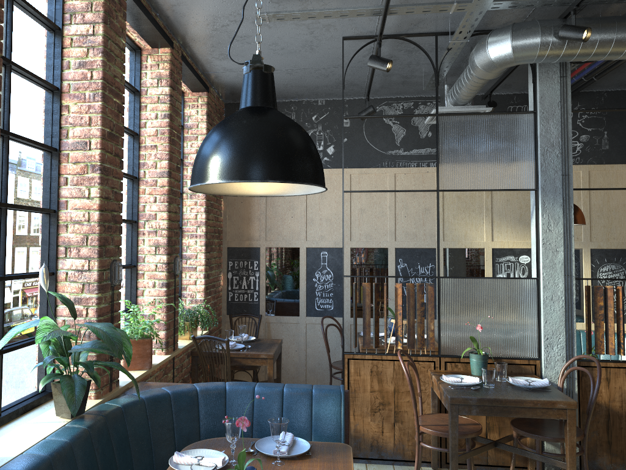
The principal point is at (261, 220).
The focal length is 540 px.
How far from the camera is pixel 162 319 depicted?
413 centimetres

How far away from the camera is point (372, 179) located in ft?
19.5

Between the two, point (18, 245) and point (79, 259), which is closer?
point (18, 245)

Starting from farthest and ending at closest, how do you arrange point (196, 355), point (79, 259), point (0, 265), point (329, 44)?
point (196, 355)
point (329, 44)
point (79, 259)
point (0, 265)

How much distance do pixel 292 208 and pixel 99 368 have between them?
11.4ft

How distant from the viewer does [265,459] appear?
2508mm

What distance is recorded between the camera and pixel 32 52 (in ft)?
9.24

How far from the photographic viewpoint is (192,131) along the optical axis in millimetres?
5428

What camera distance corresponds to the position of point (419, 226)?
5858 mm

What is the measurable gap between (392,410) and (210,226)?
99.2 inches

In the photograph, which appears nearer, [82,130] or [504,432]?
[82,130]

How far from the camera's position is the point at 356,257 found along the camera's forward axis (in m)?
5.93

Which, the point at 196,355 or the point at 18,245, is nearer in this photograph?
the point at 18,245

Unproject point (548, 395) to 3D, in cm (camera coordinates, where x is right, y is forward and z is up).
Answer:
(181, 339, -109)

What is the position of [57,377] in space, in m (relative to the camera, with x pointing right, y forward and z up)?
(-0.99, 2.60, -0.76)

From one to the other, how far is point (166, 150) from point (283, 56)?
141 cm

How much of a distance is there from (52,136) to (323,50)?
8.26 ft

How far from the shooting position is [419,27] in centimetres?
411

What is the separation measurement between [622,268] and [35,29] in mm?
5816

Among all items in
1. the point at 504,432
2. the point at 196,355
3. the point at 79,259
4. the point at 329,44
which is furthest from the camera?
the point at 196,355

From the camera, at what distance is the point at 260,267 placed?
6.06 metres

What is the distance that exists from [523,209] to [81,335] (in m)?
4.74

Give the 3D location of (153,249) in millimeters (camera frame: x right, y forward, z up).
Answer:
(-835, 4165, -223)
